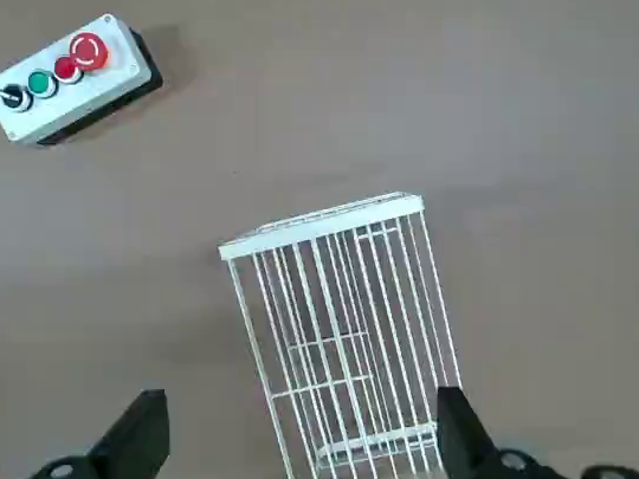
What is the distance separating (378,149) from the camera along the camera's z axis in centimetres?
54.4

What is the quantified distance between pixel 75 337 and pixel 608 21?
75.5cm

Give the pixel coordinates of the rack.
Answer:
(342, 335)

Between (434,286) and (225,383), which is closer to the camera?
(434,286)

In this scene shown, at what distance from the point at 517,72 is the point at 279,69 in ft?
0.91

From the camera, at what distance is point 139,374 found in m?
0.60

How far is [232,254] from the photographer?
39.5 cm

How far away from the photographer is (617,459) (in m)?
0.57

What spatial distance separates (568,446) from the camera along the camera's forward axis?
0.57 m

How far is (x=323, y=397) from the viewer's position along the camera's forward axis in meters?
0.59

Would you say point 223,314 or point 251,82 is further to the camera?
point 223,314

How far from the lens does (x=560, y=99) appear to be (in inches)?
20.51

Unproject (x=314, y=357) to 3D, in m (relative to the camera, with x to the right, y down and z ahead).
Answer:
(-0.006, 0.149, 0.582)

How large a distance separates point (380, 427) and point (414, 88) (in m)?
0.42

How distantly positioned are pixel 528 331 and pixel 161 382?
1.538 feet

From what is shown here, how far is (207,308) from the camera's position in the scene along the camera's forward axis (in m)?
0.58

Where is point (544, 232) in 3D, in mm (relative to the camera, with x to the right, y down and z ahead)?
(271, -8, 541)
